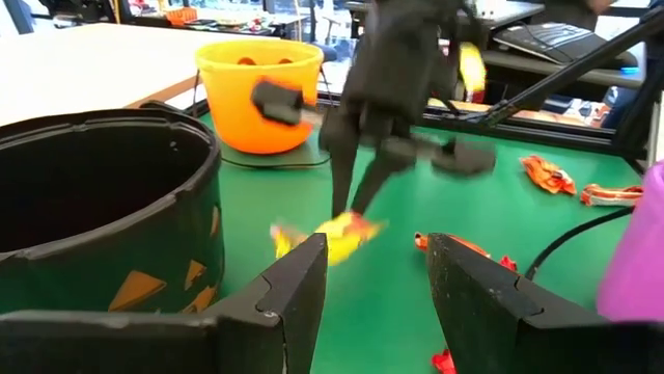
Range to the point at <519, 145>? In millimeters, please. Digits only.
557
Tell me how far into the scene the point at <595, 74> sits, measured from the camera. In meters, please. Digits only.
0.723
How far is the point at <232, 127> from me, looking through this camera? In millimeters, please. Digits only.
457
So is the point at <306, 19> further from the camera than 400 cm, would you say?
No.
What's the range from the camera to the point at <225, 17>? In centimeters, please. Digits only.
195.2
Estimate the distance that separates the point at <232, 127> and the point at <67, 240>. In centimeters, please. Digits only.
33.2
